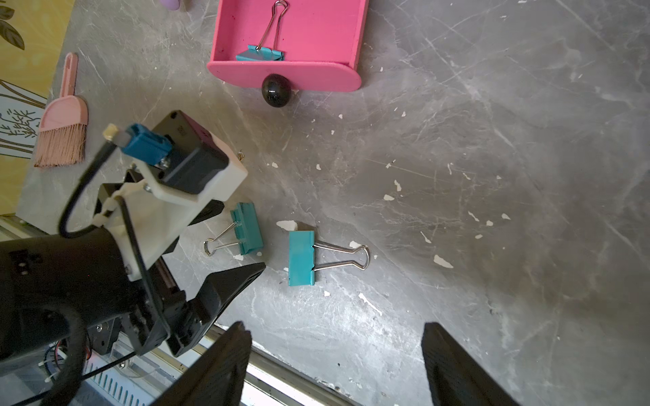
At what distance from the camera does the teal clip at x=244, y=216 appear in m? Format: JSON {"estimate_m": 0.256}
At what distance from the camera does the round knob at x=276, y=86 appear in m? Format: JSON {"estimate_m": 0.235}
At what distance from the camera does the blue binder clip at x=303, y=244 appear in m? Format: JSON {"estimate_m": 0.231}
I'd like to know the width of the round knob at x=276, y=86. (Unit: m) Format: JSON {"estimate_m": 0.031}
